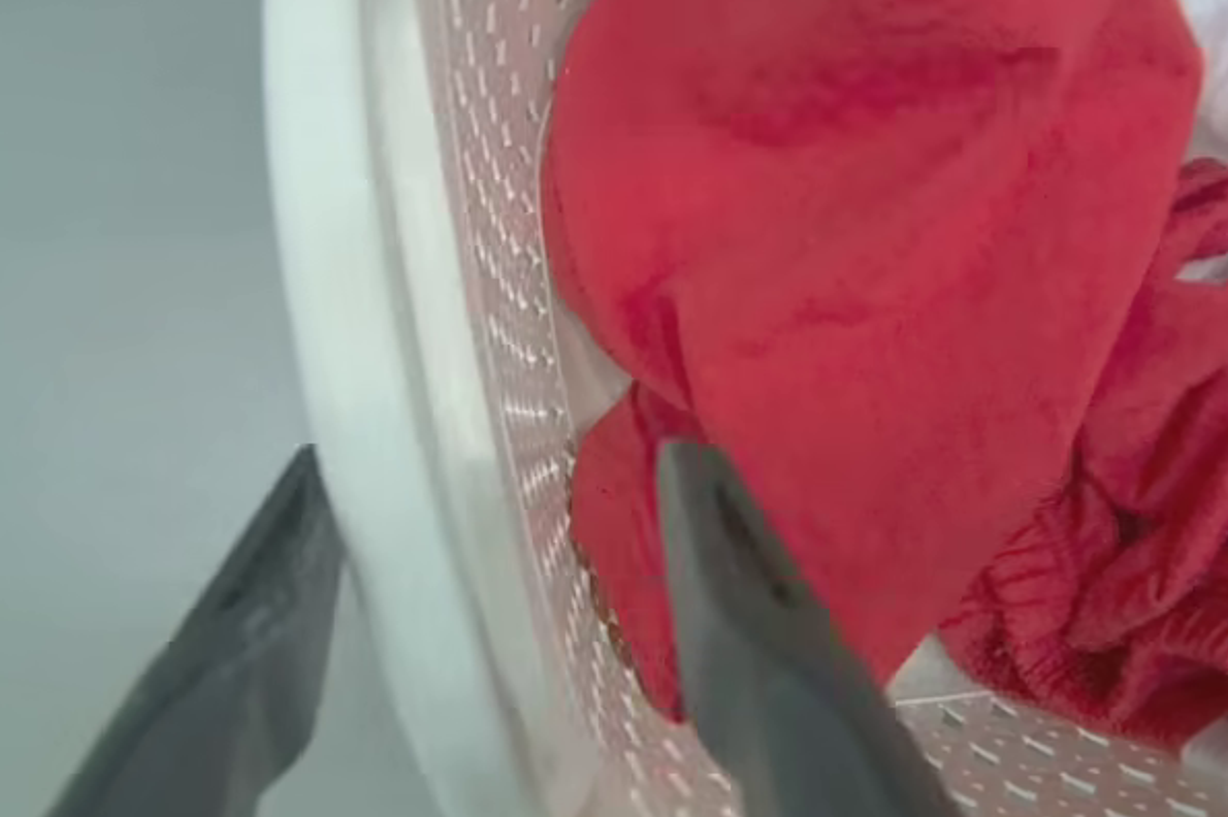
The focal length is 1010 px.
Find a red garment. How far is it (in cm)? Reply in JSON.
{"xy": [880, 87], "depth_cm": 17.1}
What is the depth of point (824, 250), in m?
0.180
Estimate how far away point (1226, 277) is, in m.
0.178
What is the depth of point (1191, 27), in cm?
17.8
